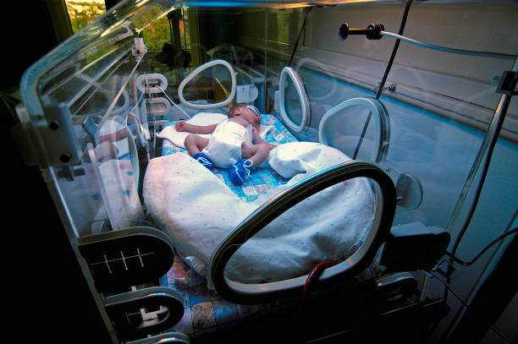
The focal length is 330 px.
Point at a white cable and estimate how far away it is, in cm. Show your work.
Position in the image: (451, 50)
Endpoints: (380, 33), (514, 58)
Size in pixels = sqrt((514 - 380)^2 + (58 - 33)^2) = 136 px
Physical size ≈ 21.6 cm
Depth = focal length * physical size / size in pixels = 330 * 21.6 / 136 = 52.4 cm
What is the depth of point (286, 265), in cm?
56.3
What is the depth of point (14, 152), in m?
0.33
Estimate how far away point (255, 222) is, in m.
0.43
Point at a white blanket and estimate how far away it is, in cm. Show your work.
Position in the image: (280, 238)
Endpoints: (148, 208), (371, 220)
Size in pixels = sqrt((371 - 148)^2 + (220 - 208)^2) = 223 px
Physical size ≈ 42.3 cm
Depth = focal length * physical size / size in pixels = 330 * 42.3 / 223 = 62.6 cm
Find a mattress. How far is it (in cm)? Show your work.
Position in the image: (196, 286)
Endpoints: (205, 335), (269, 116)
Size in pixels = sqrt((269 - 205)^2 + (335 - 116)^2) = 228 px
Physical size ≈ 40.1 cm
Depth = focal length * physical size / size in pixels = 330 * 40.1 / 228 = 58.0 cm
